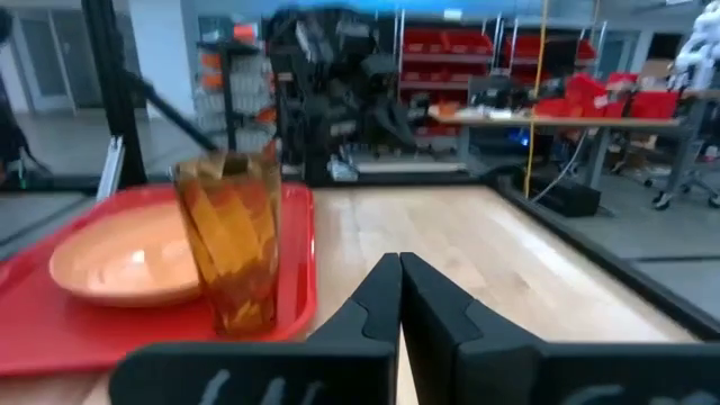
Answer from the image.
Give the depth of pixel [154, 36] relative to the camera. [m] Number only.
4.561
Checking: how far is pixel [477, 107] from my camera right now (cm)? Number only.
259.9
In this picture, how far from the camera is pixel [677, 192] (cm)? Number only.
305.2
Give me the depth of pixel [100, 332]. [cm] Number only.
33.5
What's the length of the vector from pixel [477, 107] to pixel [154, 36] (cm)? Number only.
422.8
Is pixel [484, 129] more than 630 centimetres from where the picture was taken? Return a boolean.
false
